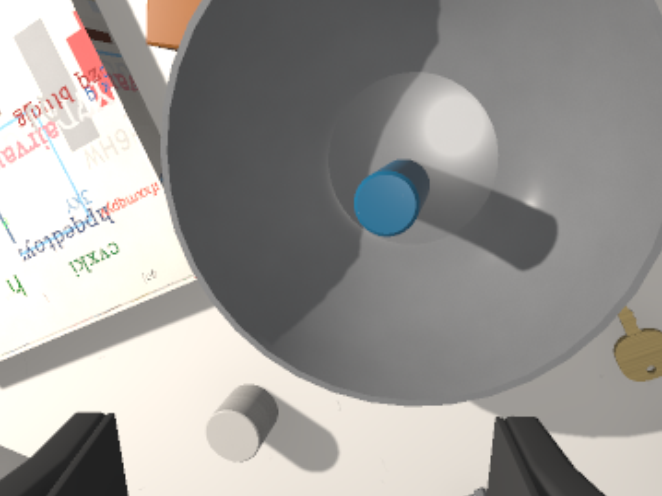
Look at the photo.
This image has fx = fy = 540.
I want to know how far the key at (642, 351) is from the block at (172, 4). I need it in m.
0.259 meters.
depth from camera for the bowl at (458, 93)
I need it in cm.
24.0 centimeters.
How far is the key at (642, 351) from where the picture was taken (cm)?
24.6 centimeters.
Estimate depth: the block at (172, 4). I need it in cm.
23.5 centimeters.
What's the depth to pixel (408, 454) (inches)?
11.5 inches.
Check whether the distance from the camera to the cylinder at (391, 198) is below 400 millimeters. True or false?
True.
